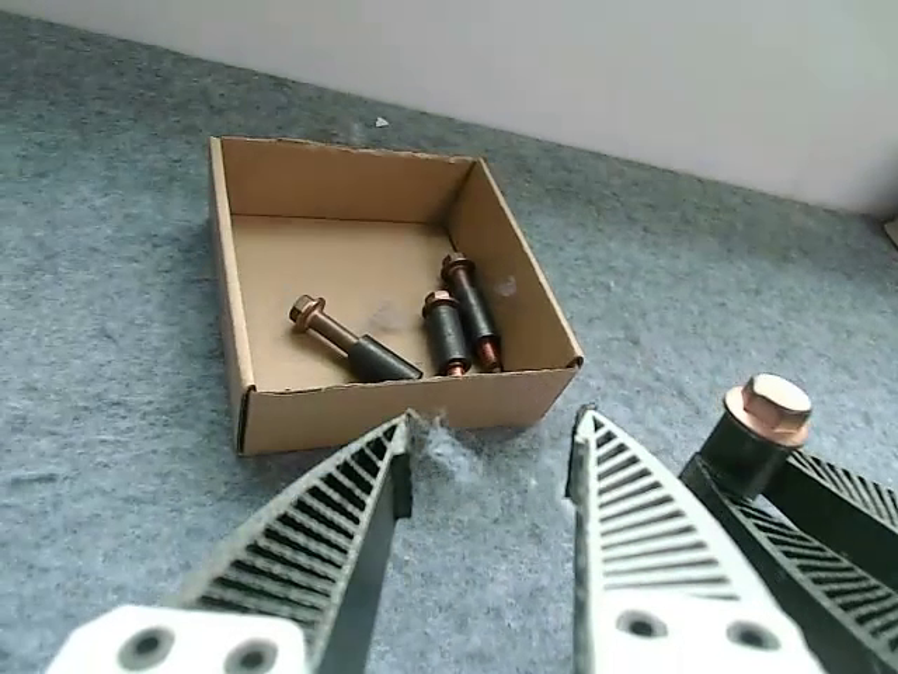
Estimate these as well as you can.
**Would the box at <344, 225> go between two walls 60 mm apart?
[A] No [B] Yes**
A

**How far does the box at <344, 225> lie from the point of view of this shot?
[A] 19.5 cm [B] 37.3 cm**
B

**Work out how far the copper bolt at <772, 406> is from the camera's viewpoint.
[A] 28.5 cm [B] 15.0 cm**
B

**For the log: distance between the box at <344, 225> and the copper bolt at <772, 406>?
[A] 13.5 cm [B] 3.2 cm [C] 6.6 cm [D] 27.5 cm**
D

